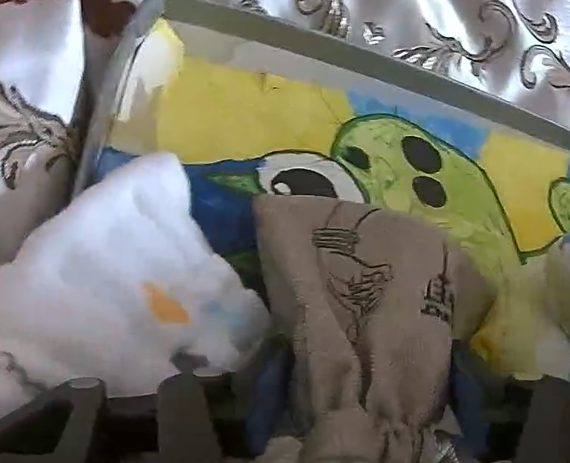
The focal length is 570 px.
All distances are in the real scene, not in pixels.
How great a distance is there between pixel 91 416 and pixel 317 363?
0.062 metres

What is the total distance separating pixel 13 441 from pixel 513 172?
0.297m

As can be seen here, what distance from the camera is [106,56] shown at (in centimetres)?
21.8

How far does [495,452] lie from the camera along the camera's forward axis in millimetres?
95

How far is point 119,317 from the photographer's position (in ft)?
0.415

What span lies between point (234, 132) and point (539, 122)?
0.618 ft

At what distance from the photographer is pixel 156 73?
0.773 feet

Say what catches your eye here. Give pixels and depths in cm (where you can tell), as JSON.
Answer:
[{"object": "white cloth", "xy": [90, 292], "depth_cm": 12.3}, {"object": "grey-rimmed tray", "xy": [397, 70], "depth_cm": 28.9}, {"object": "grey printed burlap pouch", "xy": [363, 301]}]

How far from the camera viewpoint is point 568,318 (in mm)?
176

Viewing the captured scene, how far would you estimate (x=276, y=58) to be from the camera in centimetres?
27.2

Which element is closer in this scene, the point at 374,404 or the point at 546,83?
the point at 374,404

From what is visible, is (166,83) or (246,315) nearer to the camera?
(246,315)

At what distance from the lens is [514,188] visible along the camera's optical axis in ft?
1.005

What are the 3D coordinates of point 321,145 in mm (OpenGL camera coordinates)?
(17, 40, -267)

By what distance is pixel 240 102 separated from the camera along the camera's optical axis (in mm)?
258

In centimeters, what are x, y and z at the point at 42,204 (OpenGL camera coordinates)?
(-6.8, 0.7, -14.9)

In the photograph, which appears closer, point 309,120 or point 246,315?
point 246,315

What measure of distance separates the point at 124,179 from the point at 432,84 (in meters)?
0.205
